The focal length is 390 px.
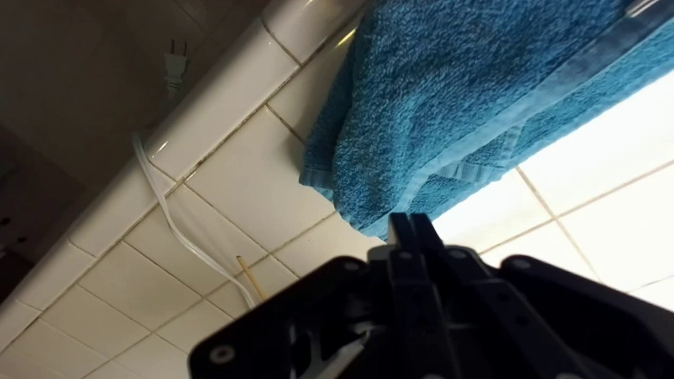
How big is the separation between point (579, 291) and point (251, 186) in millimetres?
268

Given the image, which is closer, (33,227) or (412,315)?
(412,315)

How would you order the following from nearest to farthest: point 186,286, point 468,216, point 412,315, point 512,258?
point 412,315, point 512,258, point 468,216, point 186,286

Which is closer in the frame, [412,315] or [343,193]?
[412,315]

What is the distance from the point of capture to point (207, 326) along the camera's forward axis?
0.462 meters

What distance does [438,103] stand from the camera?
22.6 centimetres

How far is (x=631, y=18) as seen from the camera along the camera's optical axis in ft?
0.659

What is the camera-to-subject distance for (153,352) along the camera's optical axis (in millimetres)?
516

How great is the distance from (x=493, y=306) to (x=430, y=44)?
171 millimetres

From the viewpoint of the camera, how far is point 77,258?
42.4 centimetres

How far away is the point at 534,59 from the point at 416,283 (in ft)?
0.568

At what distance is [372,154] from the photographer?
0.793ft

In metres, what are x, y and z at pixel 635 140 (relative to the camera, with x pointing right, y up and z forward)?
(0.201, 0.036, 0.263)

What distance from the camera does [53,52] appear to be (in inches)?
58.72

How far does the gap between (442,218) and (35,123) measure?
2009 mm

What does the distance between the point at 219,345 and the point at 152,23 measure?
4.887ft

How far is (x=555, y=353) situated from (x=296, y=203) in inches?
10.74

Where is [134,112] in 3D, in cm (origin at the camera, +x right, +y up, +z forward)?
(-83.8, 32.7, 157.6)

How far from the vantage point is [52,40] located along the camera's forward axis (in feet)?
4.809

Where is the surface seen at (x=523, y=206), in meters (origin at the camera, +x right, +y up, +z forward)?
(0.146, -0.011, 0.306)

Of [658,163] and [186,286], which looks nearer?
[658,163]

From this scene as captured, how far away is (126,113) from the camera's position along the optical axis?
5.203 ft

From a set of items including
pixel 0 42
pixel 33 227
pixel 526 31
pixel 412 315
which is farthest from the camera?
pixel 33 227
